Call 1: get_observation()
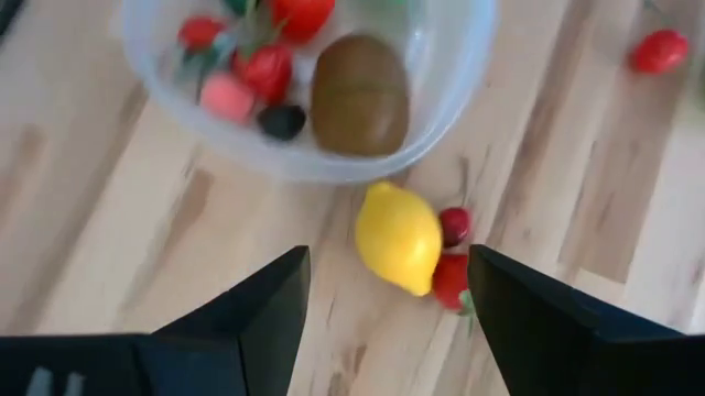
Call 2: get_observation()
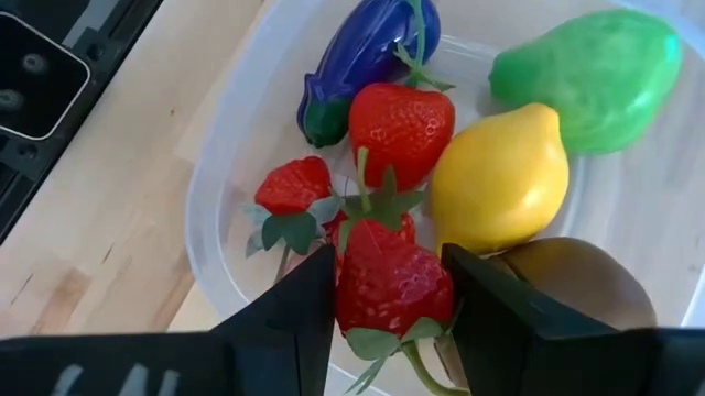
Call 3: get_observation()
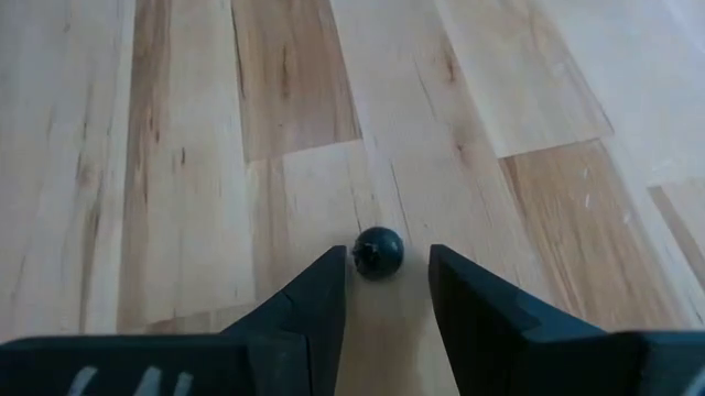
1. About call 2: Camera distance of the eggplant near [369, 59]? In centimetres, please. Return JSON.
{"estimate_cm": 13.3}
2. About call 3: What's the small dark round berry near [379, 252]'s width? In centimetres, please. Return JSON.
{"estimate_cm": 1.6}
